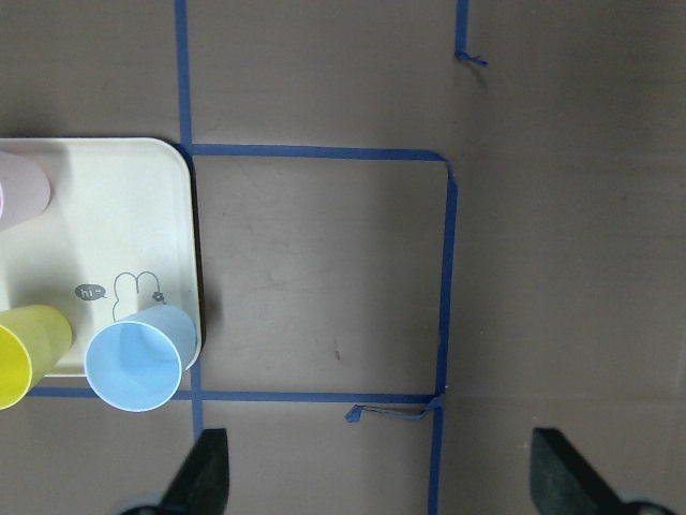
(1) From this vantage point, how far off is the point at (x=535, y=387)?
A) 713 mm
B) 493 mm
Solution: B
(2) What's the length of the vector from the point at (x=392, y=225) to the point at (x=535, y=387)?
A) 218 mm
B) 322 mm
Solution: A
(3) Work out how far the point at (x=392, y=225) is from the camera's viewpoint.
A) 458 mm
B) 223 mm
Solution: A
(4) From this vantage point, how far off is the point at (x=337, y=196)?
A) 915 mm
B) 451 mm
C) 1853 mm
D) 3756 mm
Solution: B
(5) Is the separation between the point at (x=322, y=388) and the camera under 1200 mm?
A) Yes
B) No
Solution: A
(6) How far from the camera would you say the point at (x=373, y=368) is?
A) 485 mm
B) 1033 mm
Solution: A
